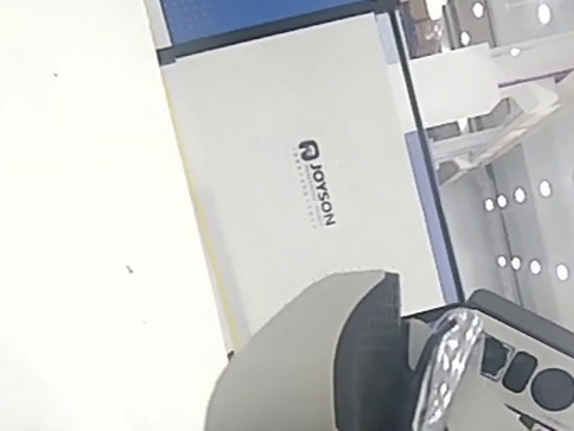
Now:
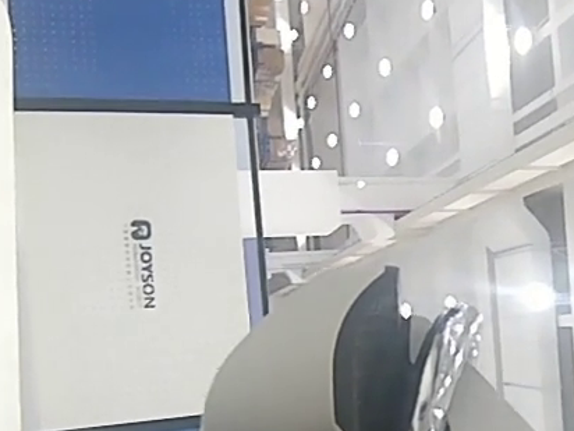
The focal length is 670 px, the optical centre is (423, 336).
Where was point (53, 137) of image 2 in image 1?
[207, 79]
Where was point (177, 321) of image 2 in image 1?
[358, 232]
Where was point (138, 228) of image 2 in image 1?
[306, 148]
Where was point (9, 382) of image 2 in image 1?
[216, 343]
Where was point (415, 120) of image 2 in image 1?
out of view
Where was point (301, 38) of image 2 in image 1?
out of view
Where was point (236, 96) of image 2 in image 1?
out of view
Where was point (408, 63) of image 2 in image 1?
out of view
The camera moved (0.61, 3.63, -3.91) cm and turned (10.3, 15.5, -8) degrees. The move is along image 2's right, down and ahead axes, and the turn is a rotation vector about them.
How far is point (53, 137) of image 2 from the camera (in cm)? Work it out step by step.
Same point in image 1: (207, 79)
Lens distortion: too large to triangulate
Estimated depth ≈ 295.1 cm
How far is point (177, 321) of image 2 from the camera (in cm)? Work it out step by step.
Same point in image 1: (358, 232)
Lens distortion: small
Corrected for the turn = (358, 232) rotated by (-10.3, -15.5, 8) degrees = (175, 329)
Parallax in y = 329 - 321 = 8 px, too small to triangulate
Estimated depth ≈ 309.0 cm
